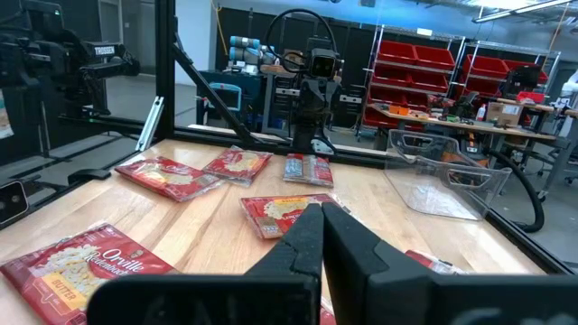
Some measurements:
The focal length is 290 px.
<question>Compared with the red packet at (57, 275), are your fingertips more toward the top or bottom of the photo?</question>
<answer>top</answer>
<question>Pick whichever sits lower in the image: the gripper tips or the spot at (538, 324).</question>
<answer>the spot at (538, 324)</answer>
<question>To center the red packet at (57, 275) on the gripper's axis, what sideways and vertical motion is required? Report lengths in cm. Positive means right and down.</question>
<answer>[-23.4, 14.2]</answer>
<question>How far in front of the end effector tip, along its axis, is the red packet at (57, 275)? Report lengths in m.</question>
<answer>0.125</answer>
